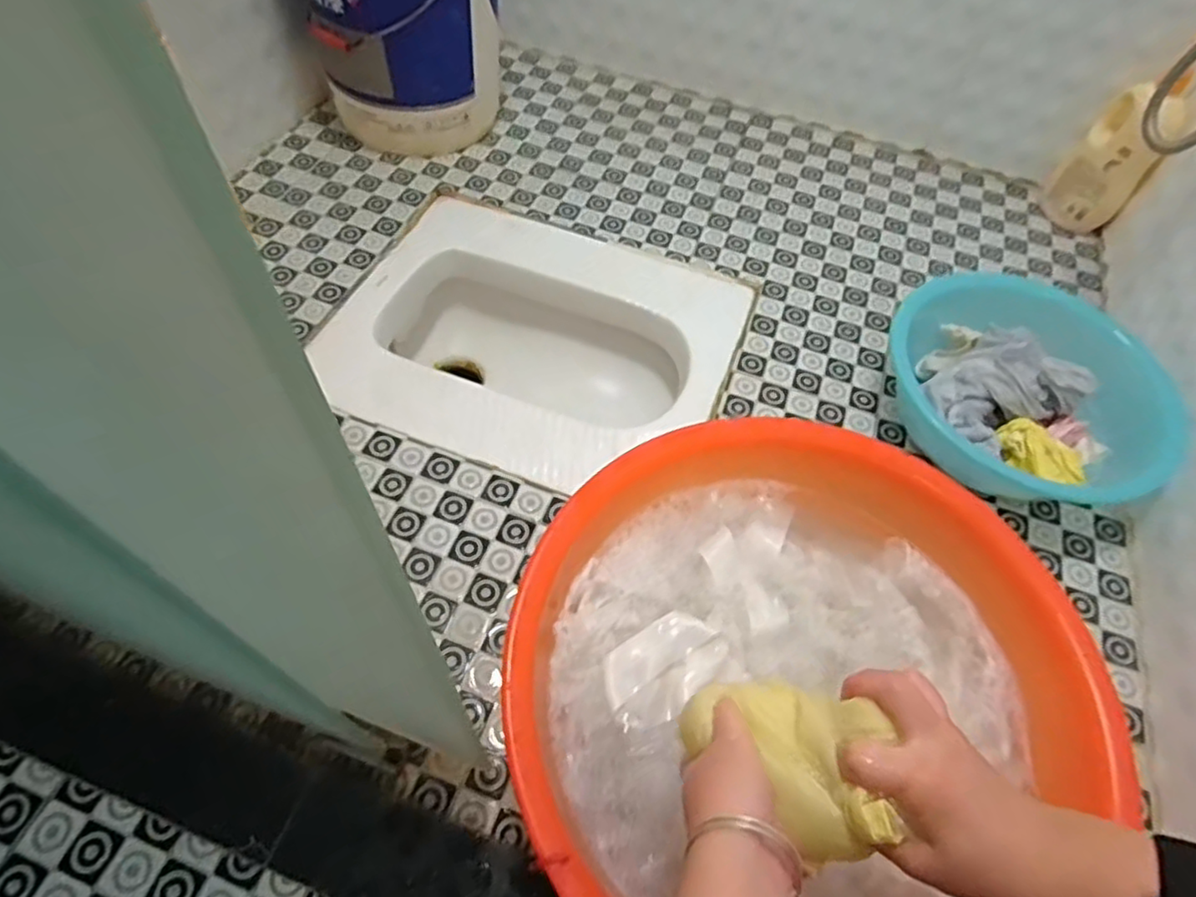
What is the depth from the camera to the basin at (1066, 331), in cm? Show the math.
Opposite edges: (895, 401), (1183, 401)
Physical span across the line of sight: about 32.3 cm
Span in pixels = 1183 - 895 = 288 px
Focal length: about 650 px
Depth = focal length * physical span / span in pixels = 650 * 32.3 / 288 = 72.9 cm
